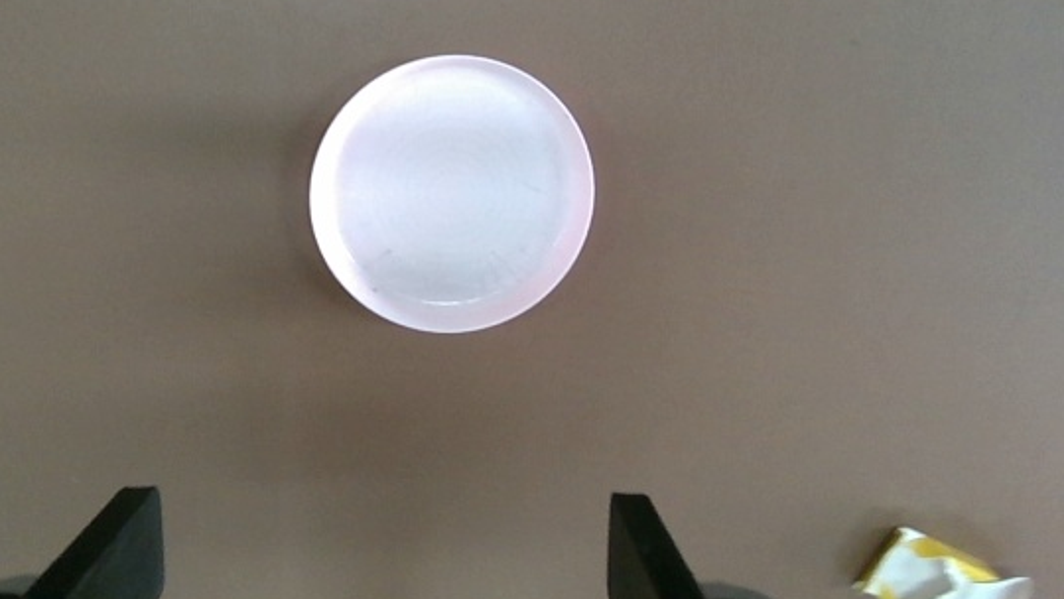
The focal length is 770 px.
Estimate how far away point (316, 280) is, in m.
0.517
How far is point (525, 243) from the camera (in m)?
0.525
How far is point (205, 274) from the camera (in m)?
0.507
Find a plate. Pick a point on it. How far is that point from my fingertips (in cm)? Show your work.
Where the fingertips would meet: at (392, 511), depth ≈ 16.4 cm
Plate: at (452, 180), depth ≈ 50.7 cm
Ahead = object depth - fingertip depth = 50.7 - 16.4 = 34.3 cm
Right of the fingertips ≈ 1.7 cm
Down from the fingertips ≈ -9.5 cm
Distance = sqrt(ahead^2 + right^2 + down^2) = sqrt(34.3^2 + 1.7^2 + (-9.5)^2) = 35.6 cm
